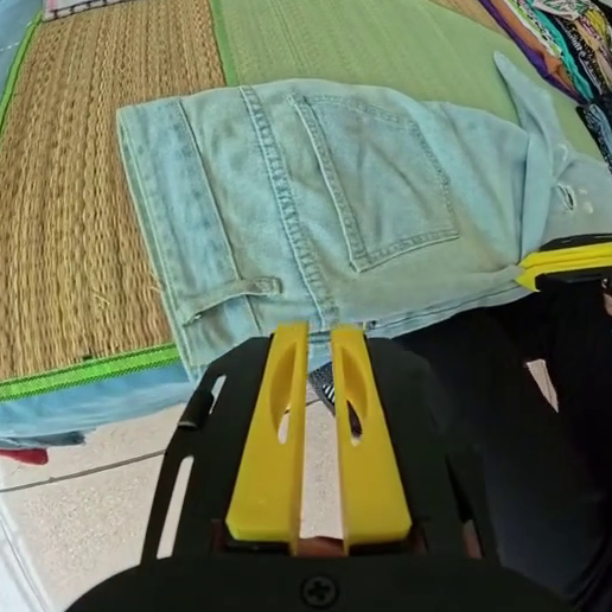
(1) Which is the more distant of the spot at 424,600 and the spot at 96,165?
Solution: The spot at 96,165.
(2) Depth estimate for the spot at 578,155, please. I need it in centimetres. No need to be exact.
Solution: ~80 centimetres.
(3) Which one is less deep in the scene, the spot at 534,422 or the spot at 505,93?
Solution: The spot at 534,422.
(4) Camera-to-spot at 158,195 range? I need it in centimetres. No need to be exact.
Solution: ~35 centimetres.
(5) How far into the scene is the spot at 104,335, counting from the camera? I need it in centimetres. No need to be exact.
Solution: ~31 centimetres.
(6) How much is the distance from the spot at 104,335 to the spot at 534,422? I need it in centimetres. No need to be exact.
Solution: ~54 centimetres.
